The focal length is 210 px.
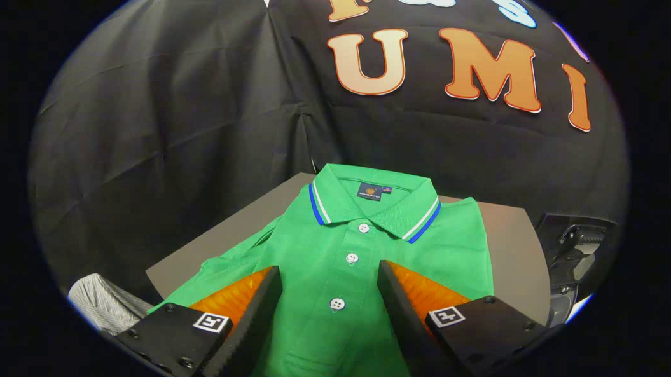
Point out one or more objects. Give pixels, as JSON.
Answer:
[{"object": "grey bench", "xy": [514, 248]}, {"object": "green shirt", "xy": [355, 267]}, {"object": "lowest button", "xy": [336, 304]}]

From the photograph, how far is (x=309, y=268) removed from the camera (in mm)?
157

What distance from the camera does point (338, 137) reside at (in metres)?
0.93

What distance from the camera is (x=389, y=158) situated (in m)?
0.85

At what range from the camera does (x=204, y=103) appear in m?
0.50

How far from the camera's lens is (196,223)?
1.882 feet

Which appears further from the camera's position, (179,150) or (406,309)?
(179,150)

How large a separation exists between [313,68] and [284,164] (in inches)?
20.31

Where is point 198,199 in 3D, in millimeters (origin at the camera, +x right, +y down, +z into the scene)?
(-453, 49, 571)

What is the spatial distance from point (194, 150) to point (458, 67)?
0.93 metres

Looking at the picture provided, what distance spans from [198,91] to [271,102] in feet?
1.02

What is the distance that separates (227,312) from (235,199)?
0.69m

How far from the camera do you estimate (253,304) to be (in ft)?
0.28

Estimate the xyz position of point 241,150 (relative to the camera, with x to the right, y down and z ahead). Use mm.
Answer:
(-336, -152, 667)

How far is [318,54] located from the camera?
69.3 cm

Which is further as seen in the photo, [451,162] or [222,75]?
[451,162]

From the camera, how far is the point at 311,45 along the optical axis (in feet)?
2.21

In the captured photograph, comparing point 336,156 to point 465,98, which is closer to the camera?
point 465,98
